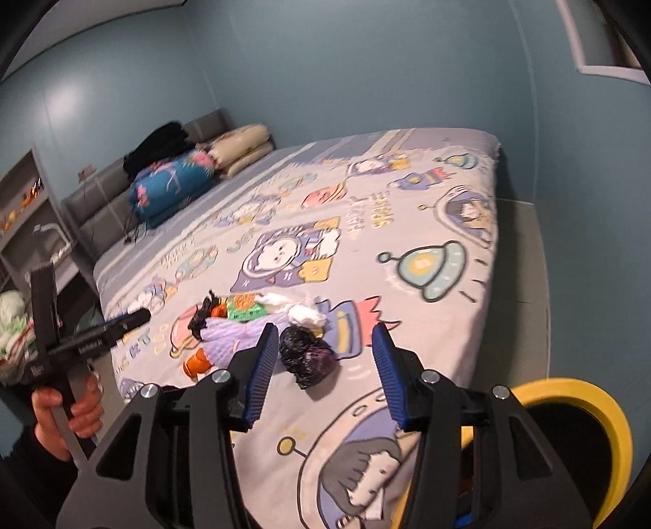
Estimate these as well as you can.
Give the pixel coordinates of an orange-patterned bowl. not found
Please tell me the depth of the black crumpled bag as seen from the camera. around 305 mm
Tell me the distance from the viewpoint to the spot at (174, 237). around 1053 mm
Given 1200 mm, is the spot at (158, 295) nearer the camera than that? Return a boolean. true
